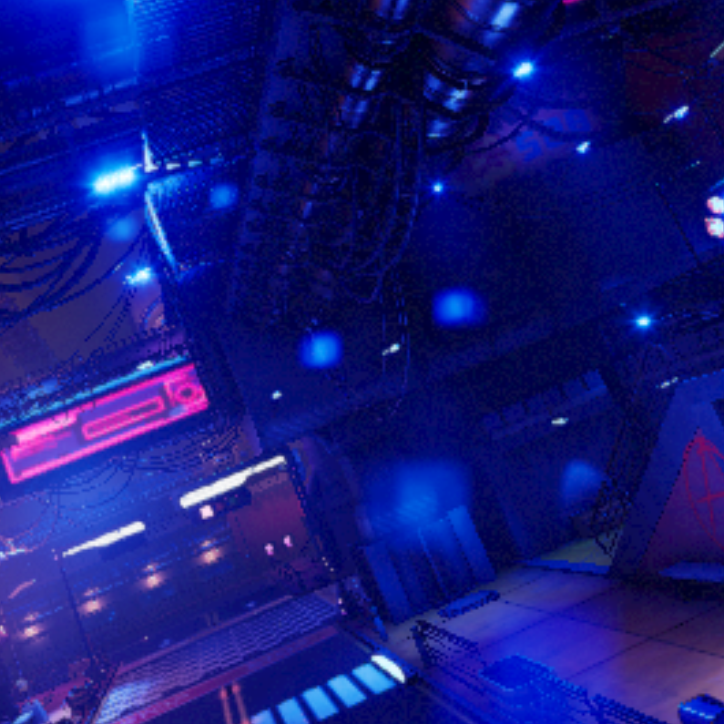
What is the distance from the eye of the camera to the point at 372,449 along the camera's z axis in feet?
110

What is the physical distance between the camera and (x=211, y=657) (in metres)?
42.1

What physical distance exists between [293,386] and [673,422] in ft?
50.1

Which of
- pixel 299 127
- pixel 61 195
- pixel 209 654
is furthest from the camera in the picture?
pixel 209 654

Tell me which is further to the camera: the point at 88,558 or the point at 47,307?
the point at 88,558

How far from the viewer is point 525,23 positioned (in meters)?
12.0

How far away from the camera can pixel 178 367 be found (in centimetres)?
5094

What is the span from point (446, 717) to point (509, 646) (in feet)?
11.4

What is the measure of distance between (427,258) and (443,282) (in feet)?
3.87

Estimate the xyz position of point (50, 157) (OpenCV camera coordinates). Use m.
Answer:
(-8.21, -5.41, 21.65)

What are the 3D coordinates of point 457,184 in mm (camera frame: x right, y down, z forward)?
(3921, -7812, 37639)

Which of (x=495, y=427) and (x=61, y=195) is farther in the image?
(x=495, y=427)

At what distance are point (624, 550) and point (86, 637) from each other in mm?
33064

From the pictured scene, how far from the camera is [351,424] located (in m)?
33.2

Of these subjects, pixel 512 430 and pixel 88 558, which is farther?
pixel 88 558

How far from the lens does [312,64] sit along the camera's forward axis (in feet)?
45.2

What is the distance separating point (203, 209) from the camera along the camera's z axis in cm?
2019

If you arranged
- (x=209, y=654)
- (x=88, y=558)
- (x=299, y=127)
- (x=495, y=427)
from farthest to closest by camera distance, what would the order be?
(x=88, y=558), (x=209, y=654), (x=495, y=427), (x=299, y=127)

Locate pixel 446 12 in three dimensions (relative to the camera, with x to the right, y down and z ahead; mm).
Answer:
(1175, -5081, 12306)

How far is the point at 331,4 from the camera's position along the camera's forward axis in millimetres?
12852

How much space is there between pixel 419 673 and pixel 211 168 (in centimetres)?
1463

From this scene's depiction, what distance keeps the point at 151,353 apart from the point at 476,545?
2505cm

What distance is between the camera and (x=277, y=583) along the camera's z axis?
62.0 metres
